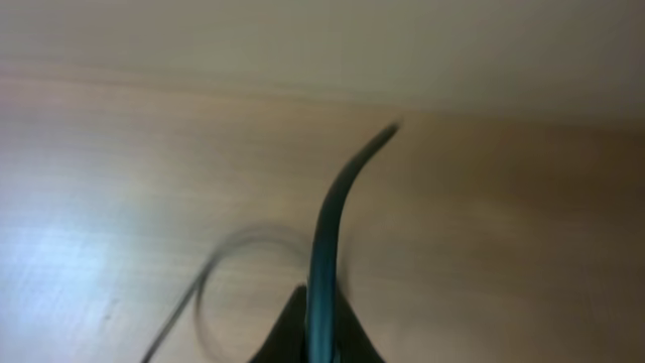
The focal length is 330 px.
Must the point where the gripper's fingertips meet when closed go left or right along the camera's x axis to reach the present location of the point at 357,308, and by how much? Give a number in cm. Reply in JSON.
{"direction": "right", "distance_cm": 4.1}

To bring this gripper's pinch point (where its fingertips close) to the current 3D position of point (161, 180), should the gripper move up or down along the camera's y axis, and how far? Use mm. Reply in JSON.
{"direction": "up", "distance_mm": 34}

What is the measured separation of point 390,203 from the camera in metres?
0.396

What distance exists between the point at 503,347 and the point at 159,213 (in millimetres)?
401

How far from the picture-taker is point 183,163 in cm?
39.7

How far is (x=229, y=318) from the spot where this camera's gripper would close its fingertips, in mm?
277

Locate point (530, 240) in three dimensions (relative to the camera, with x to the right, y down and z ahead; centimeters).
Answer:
(25.4, 7.2, 39.0)

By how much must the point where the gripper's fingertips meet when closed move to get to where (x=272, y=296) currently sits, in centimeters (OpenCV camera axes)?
(-4.9, 8.8, 25.0)

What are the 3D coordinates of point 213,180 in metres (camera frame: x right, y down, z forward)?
(-0.127, 0.001, 0.391)

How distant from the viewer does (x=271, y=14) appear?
357 millimetres

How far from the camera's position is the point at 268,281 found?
350 millimetres

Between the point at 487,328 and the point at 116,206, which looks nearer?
the point at 487,328

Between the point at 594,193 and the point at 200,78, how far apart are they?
546 mm

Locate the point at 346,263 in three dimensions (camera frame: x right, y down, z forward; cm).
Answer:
(3.0, 9.2, 36.4)

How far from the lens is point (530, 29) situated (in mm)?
351

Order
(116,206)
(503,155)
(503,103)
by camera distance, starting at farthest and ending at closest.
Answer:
(503,103) → (503,155) → (116,206)

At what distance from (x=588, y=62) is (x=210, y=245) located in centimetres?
49.2

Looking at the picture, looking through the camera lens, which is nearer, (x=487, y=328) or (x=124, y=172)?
(x=487, y=328)

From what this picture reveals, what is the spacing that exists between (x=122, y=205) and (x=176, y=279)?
0.362ft

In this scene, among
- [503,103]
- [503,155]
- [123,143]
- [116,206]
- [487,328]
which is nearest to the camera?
[487,328]

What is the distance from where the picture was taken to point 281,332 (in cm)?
6.5

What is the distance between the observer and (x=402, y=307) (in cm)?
35.0

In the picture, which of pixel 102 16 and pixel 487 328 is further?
pixel 102 16

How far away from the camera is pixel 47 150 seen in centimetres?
39.1

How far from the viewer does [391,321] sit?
13.52 inches

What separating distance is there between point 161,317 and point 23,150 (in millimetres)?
269

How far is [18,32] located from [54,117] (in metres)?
0.115
